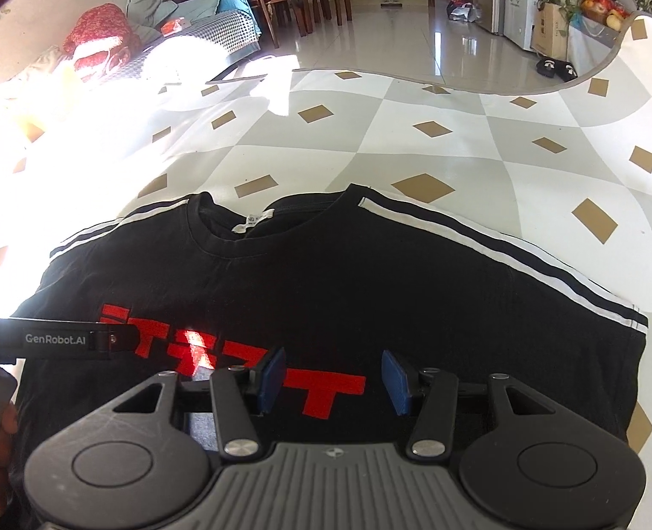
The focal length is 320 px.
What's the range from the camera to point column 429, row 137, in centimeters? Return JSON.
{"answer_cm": 37.7}

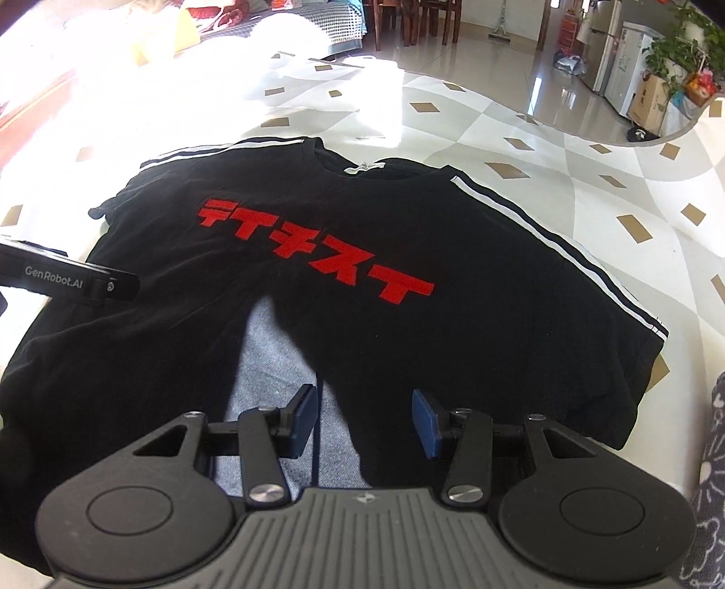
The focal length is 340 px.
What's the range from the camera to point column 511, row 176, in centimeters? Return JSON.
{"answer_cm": 32.0}

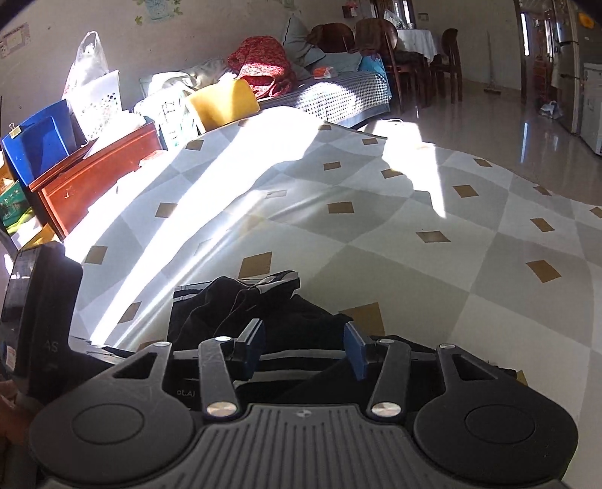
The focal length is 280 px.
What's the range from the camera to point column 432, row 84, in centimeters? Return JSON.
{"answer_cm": 204.2}

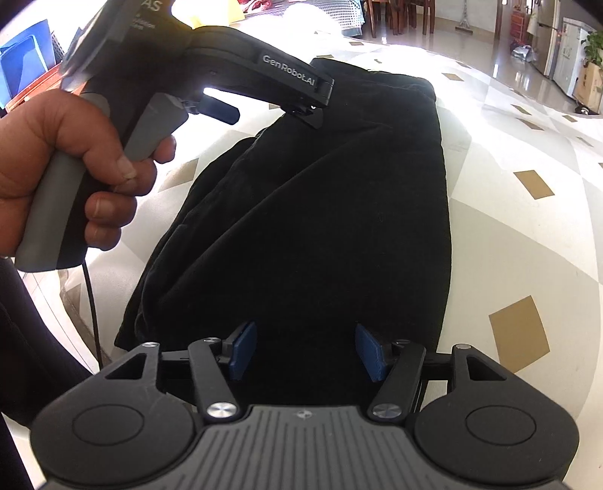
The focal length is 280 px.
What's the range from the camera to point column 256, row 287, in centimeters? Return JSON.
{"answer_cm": 17.2}

